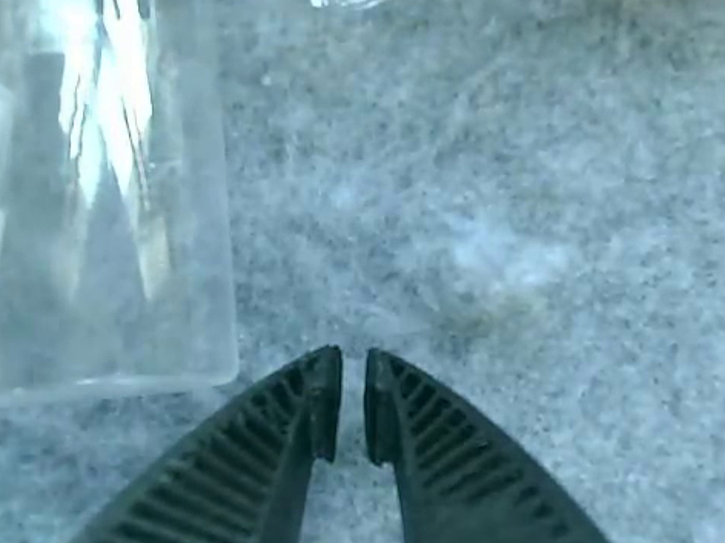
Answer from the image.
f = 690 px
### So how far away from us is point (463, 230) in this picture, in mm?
Roughly 138 mm from the viewpoint.

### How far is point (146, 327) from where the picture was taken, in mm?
The depth is 139 mm.

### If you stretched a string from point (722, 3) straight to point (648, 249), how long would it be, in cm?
roughly 5.5 cm

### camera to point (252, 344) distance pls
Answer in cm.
Its depth is about 13.8 cm.

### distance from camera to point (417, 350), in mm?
136 mm or so.

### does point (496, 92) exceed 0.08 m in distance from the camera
Yes.

